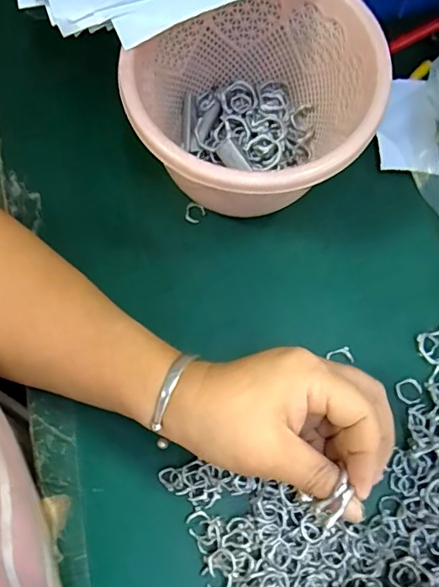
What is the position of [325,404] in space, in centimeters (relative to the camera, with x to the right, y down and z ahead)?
(5.0, 5.3, 22.2)

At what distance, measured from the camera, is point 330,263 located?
0.343m

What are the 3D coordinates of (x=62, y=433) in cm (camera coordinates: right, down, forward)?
(-10.2, 9.1, 29.3)

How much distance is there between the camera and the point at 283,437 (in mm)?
221

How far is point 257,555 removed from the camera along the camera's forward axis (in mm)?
270

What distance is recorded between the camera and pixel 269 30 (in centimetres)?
33.8

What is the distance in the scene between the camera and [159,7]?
283 mm

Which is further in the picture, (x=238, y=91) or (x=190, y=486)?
(x=238, y=91)

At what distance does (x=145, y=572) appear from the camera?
0.879 ft

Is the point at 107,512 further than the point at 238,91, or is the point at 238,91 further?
the point at 238,91

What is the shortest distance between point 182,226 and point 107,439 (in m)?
0.157

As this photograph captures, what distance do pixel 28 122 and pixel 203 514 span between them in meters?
0.318

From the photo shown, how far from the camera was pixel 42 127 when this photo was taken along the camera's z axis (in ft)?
1.257

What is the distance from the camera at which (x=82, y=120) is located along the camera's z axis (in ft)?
1.268

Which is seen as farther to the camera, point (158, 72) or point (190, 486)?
point (158, 72)

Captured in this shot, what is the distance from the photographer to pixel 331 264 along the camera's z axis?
1.125ft

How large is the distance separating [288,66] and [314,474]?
0.274m

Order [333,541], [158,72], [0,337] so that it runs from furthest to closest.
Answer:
[158,72]
[333,541]
[0,337]

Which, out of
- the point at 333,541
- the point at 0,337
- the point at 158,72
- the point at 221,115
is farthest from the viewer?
the point at 221,115

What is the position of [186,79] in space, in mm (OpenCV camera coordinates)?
(-25, -147, 352)

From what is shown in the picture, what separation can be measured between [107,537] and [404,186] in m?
0.315

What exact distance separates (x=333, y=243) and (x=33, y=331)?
212 mm
